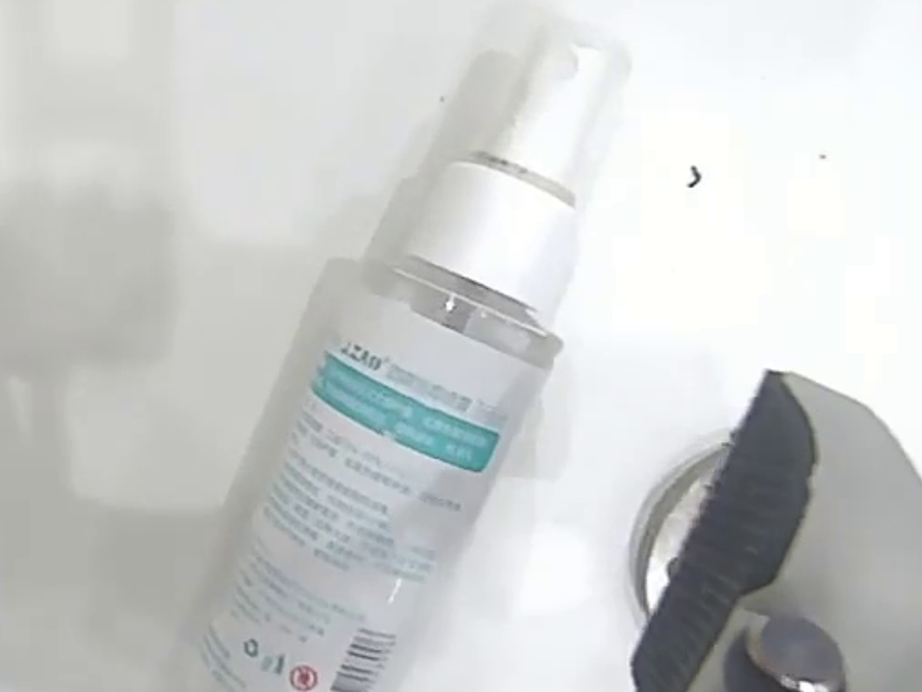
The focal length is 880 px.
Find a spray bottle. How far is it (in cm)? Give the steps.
Pixel: (383, 501)
Endpoints: (321, 357), (506, 446)
Apparent size = √((506 − 321)² + (446 − 357)²) = 205 px
True size ≈ 3.6 cm
Depth = focal length × true size ÷ apparent size = 880 × 3.6 ÷ 205 = 15.5 cm
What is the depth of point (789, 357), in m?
0.177
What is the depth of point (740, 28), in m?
0.168
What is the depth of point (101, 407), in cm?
19.1
